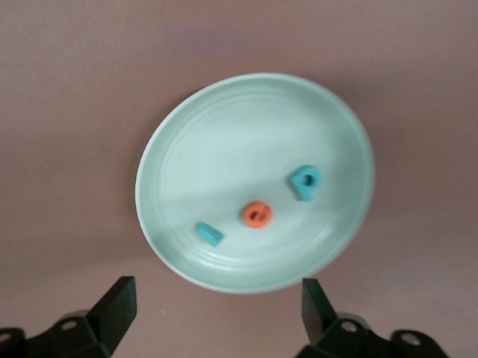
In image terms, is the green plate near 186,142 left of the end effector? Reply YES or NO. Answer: YES
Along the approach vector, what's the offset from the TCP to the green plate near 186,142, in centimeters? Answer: 8.1 cm
